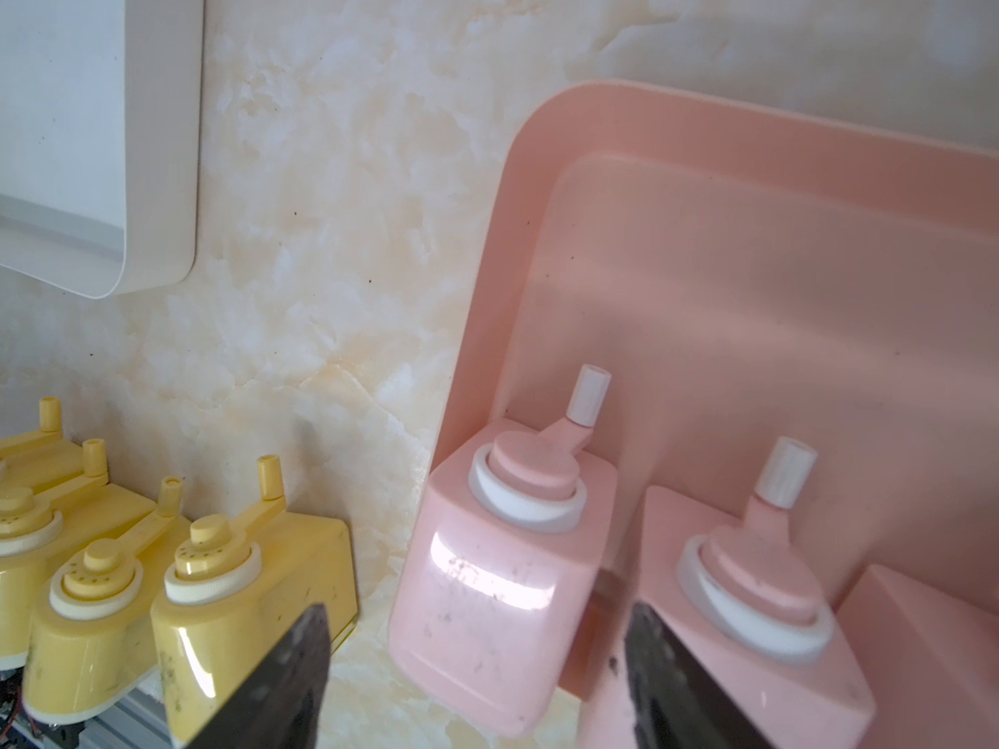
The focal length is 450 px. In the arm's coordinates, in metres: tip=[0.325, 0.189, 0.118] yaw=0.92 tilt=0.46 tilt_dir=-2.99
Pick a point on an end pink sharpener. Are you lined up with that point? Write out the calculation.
End pink sharpener: at (516, 509)
Spot straight below the gripper: (514, 569)
Error right in the image: about 0.000 m
Error up in the image: about 0.014 m
Image right, in the arm's axes = (cos(yaw), sin(yaw)) = (cos(0.92), sin(0.92)) = (0.606, 0.796)
Image up, in the arm's axes = (-sin(yaw), cos(yaw)) = (-0.796, 0.606)
Move = error right * image right + error up * image up = 0.000 * (0.606, 0.796) + 0.014 * (-0.796, 0.606) = (-0.011, 0.008) m
Target = tip + move = (0.325, 0.189) + (-0.011, 0.008) = (0.314, 0.197) m
Distance to move = sqrt((-0.011)^2 + 0.008^2) = 0.014 m
Lined up (within 0.02 m)? 0.014 < 0.02, so yes
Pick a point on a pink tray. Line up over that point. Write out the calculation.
Pink tray: at (867, 292)
Spot straight below the gripper: (514, 569)
Error right in the image: about 0.096 m
Error up in the image: about 0.070 m
Image right, in the arm's axes = (cos(yaw), sin(yaw)) = (cos(0.92), sin(0.92)) = (0.606, 0.796)
Image up, in the arm's axes = (-sin(yaw), cos(yaw)) = (-0.796, 0.606)
Move = error right * image right + error up * image up = 0.096 * (0.606, 0.796) + 0.070 * (-0.796, 0.606) = (0.002, 0.119) m
Target = tip + move = (0.325, 0.189) + (0.002, 0.119) = (0.327, 0.308) m
Distance to move = sqrt(0.002^2 + 0.119^2) = 0.119 m
Already lined up (within 0.02 m)? 0.119 >= 0.02, so no
